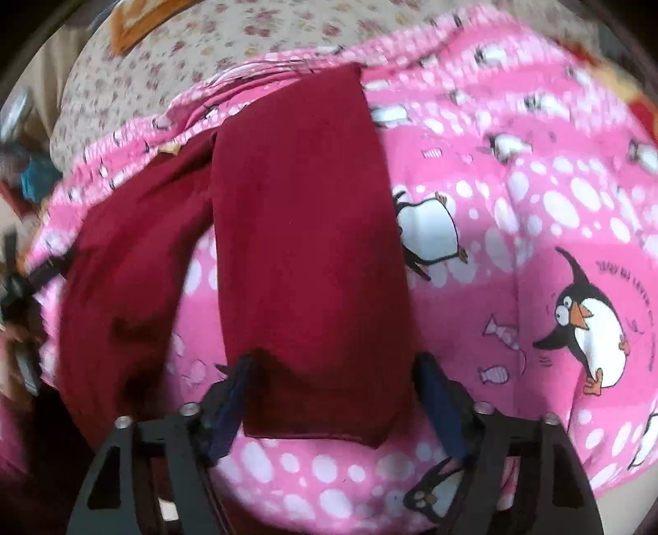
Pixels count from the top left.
Say whether the surface at (x=324, y=86) sits closer to the lens than the garment at pixel (x=309, y=247) does.

No.

Which is closer: the surface at (x=200, y=435), the surface at (x=151, y=156)?

The surface at (x=200, y=435).

Distance from camera to the surface at (x=251, y=453): does it exceed 5 centimeters?

Yes.

Give the depth of the surface at (x=431, y=164) relative to the camera. Roughly is fine.

14 centimeters.

i need the depth for the surface at (x=345, y=313)
Roughly is fine.

11 centimeters.

How far does the surface at (x=448, y=414) lie from the point of view of this shot? Roughly is fine.

7 centimeters.

